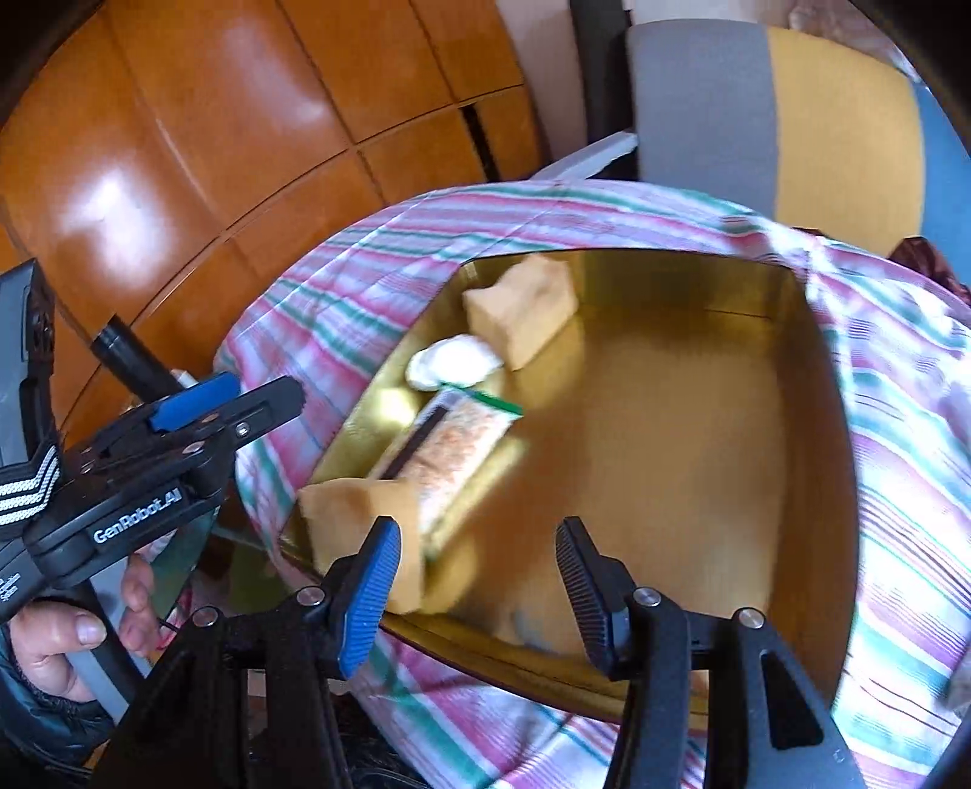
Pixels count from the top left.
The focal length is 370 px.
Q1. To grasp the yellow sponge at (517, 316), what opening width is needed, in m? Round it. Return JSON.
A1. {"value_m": 0.06}

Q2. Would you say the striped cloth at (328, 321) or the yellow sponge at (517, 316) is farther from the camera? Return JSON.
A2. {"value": "striped cloth"}

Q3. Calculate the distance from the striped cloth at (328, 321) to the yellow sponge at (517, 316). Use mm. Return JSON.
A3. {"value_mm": 288}

